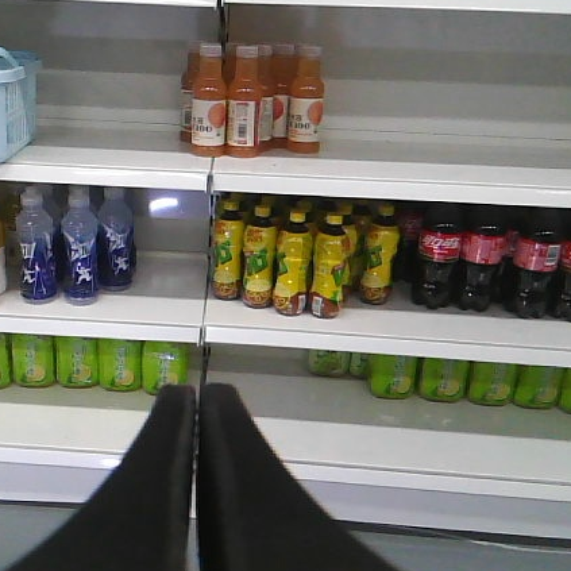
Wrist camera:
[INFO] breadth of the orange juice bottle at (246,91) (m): 0.06
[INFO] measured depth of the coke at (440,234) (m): 1.29
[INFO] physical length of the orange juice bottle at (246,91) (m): 0.20
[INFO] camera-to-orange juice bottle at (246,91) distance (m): 1.20
